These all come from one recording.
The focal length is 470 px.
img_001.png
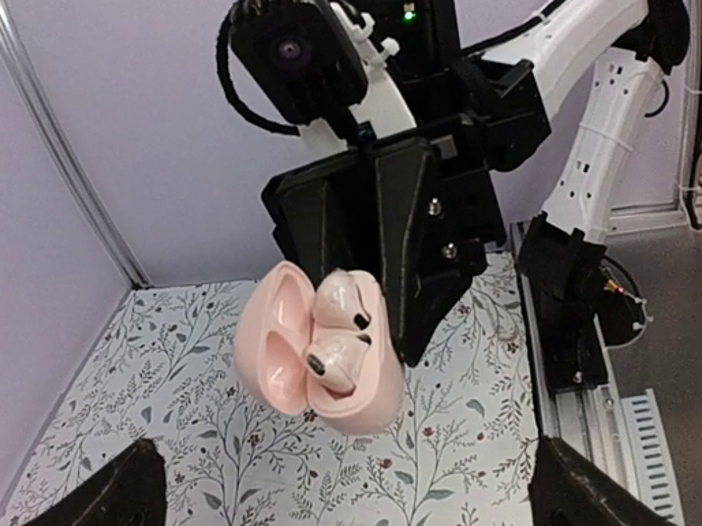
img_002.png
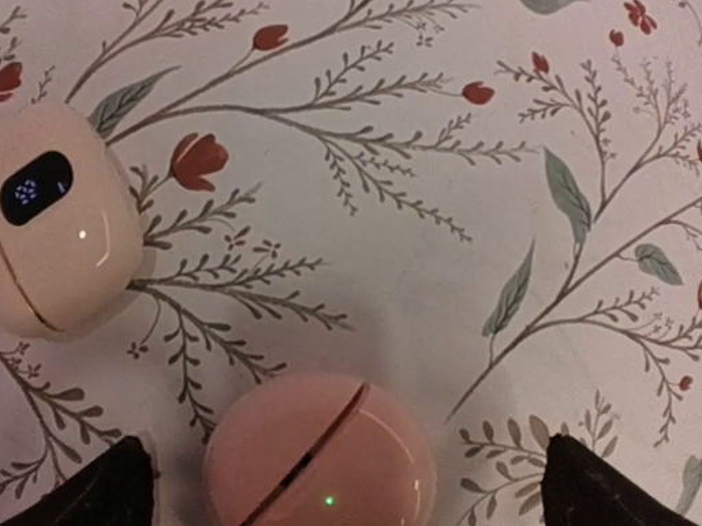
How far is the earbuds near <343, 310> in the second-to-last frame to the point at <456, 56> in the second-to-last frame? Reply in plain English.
I'd say 19.3 cm.
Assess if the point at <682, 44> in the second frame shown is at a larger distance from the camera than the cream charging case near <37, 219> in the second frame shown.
yes
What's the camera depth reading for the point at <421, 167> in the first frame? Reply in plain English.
16.6 cm.
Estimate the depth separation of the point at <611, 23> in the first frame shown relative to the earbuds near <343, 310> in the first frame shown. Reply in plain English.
Something like 17.8 cm.
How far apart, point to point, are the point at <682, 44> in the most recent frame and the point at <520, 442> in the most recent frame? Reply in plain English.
The distance is about 16.7 cm.
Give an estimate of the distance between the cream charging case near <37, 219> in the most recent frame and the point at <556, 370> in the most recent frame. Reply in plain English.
roughly 13.2 cm
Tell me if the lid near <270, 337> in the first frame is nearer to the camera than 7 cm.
no
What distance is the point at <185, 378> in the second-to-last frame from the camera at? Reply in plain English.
Depth: 63.1 cm.
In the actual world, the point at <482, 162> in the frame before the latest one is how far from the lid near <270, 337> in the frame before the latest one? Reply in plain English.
Somewhere around 12.1 cm.
